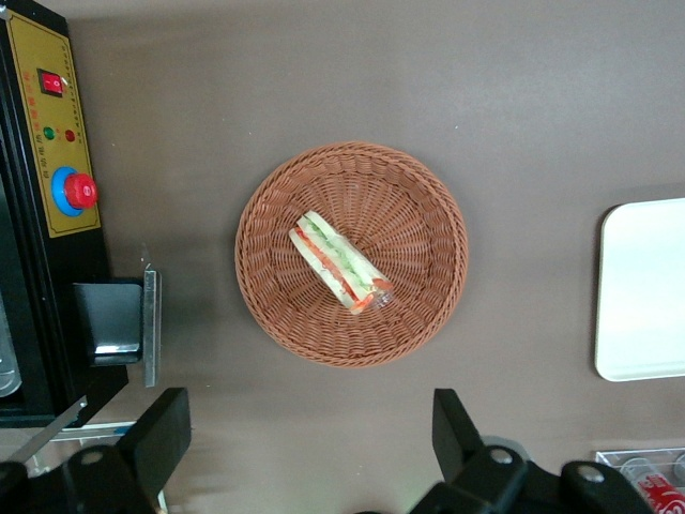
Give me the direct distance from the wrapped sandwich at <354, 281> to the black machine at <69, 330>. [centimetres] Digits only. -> 34.1
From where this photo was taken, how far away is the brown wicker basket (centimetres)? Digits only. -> 54.2
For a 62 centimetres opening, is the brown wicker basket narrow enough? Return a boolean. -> True
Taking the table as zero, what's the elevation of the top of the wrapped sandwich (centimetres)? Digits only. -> 13.0
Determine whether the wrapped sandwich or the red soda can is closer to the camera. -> wrapped sandwich
